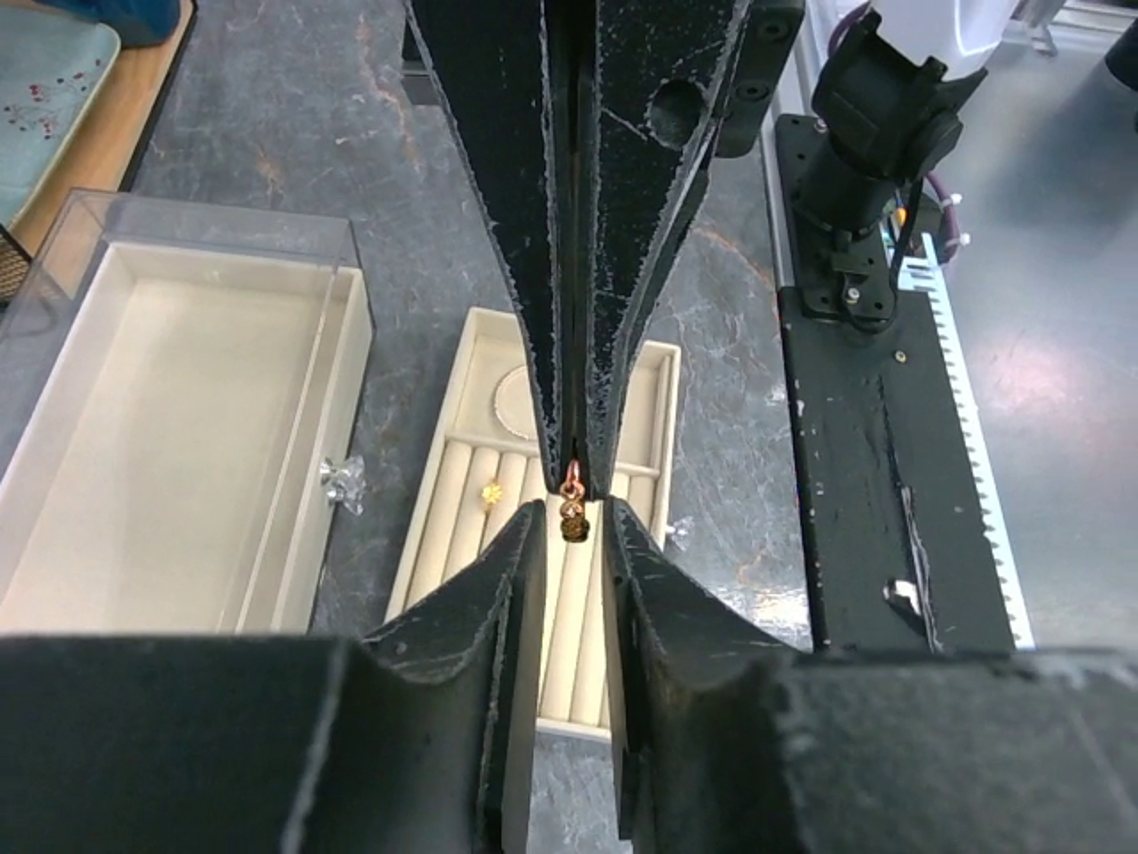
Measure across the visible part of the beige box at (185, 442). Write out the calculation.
True size ~ 13.9 cm
Opposite edges: (35, 409), (321, 473)
Size in pixels = sqrt((321 - 35)**2 + (473 - 409)**2) = 293 px
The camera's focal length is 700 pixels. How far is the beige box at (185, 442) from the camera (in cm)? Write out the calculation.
Depth = focal length * true size / size in pixels = 700 * 13.9 / 293 = 33.2 cm
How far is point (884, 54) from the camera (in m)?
0.400
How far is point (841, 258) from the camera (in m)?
0.500
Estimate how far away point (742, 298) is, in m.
0.492
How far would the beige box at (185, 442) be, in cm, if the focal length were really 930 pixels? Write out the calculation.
Depth = focal length * true size / size in pixels = 930 * 13.9 / 293 = 44.1 cm
